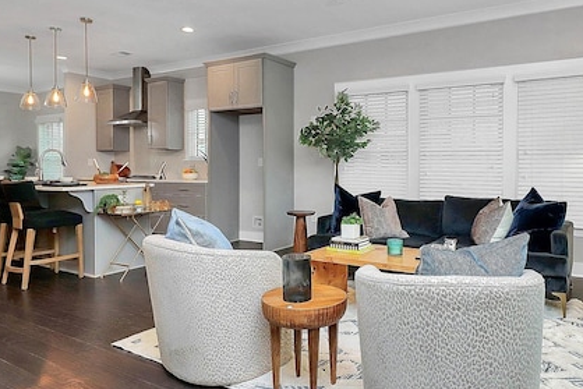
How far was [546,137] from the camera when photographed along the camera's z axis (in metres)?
4.48

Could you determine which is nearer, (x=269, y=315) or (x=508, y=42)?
(x=269, y=315)

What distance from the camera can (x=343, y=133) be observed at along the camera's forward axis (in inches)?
210

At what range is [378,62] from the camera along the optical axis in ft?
18.3

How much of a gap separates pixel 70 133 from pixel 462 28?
6.97 m

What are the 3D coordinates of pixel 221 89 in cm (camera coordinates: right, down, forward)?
(-95, -146, 645)

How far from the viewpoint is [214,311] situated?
2.38 m

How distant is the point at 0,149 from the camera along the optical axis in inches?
406

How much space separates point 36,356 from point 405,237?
9.98 ft

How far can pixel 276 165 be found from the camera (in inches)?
244

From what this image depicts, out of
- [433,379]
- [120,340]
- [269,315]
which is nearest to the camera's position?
[433,379]

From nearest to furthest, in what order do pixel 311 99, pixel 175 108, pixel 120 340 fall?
1. pixel 120 340
2. pixel 311 99
3. pixel 175 108

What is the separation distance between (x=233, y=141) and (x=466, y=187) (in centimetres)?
360

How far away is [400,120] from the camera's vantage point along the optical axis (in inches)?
214

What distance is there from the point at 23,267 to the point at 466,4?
5409 millimetres

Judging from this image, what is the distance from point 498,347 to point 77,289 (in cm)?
407

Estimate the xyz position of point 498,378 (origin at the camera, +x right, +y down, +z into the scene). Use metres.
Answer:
(0.74, 0.66, 1.58)

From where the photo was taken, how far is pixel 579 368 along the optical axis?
243 centimetres

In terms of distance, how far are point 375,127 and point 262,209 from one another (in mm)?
2101

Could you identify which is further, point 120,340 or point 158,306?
point 120,340

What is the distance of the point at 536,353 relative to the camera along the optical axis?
162cm

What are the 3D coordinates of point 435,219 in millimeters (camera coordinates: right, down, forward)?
(1475, 254, 4539)

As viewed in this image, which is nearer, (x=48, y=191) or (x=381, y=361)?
(x=381, y=361)
